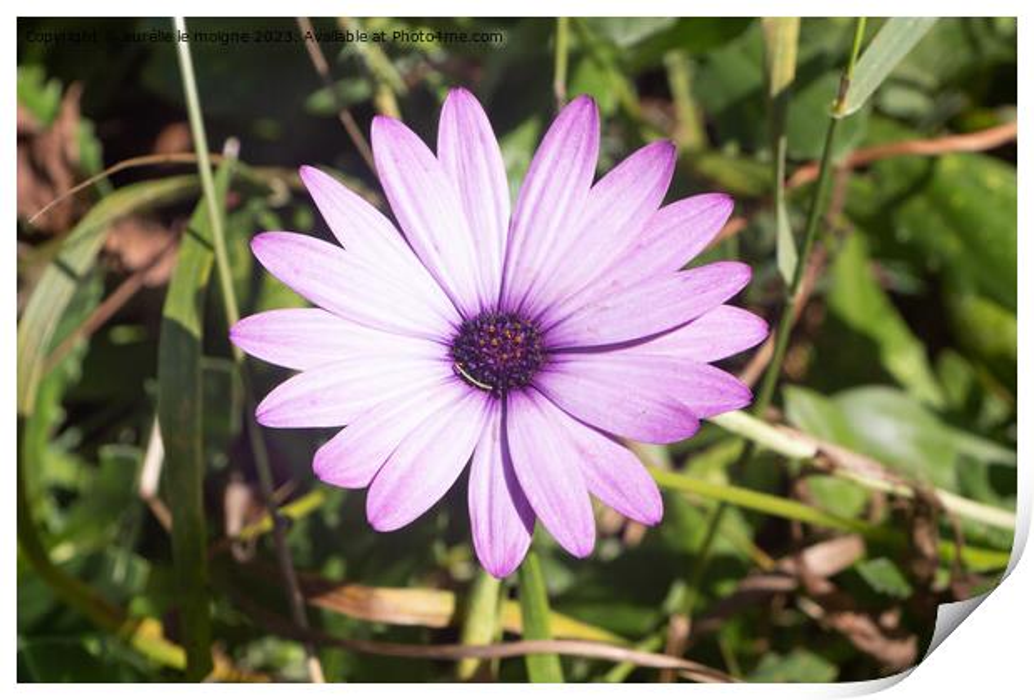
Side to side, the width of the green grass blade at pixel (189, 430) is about 0.004 meters.
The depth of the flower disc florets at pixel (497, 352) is 0.206 meters.
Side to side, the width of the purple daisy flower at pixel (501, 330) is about 0.057 meters.
